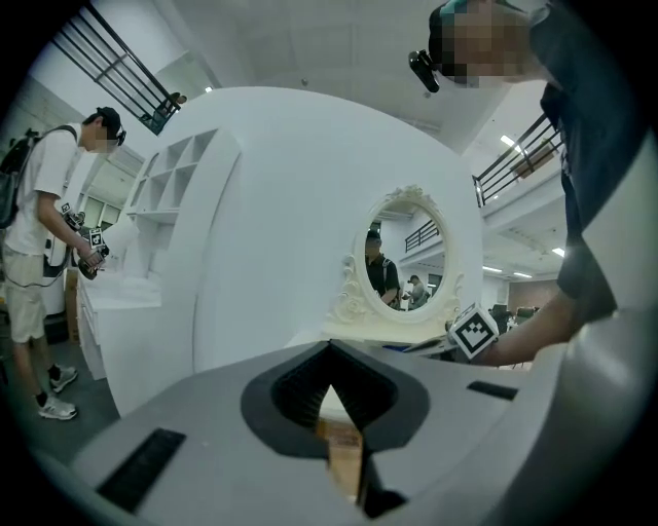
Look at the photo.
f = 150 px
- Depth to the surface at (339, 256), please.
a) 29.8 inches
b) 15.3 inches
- a
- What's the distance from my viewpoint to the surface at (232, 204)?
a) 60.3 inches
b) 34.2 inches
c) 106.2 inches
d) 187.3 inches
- b
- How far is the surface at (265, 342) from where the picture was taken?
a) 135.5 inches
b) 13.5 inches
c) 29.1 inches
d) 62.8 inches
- c
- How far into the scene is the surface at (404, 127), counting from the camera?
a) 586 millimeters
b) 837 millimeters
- b
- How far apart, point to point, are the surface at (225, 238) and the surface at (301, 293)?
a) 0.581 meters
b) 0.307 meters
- a
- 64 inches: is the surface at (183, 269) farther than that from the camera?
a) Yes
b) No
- b
